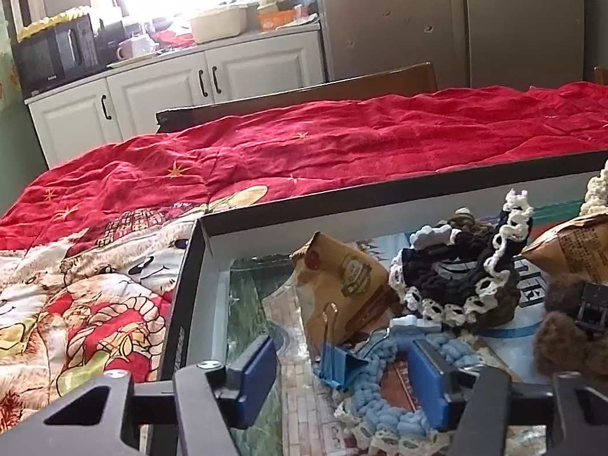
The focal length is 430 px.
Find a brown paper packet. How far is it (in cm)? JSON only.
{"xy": [337, 272], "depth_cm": 18.4}
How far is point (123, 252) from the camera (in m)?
0.296
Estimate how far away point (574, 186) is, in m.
0.273
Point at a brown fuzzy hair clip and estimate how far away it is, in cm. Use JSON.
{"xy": [584, 335], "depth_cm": 14.7}
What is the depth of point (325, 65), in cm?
162.5
